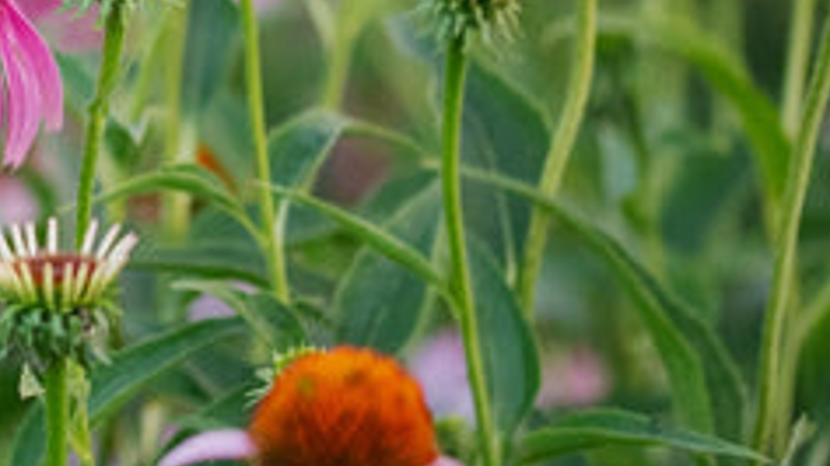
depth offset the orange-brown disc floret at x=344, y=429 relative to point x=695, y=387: -173 millimeters
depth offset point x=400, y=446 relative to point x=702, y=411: -173 millimeters
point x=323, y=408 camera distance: 550 millimeters
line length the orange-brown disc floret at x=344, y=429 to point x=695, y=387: 199 millimeters
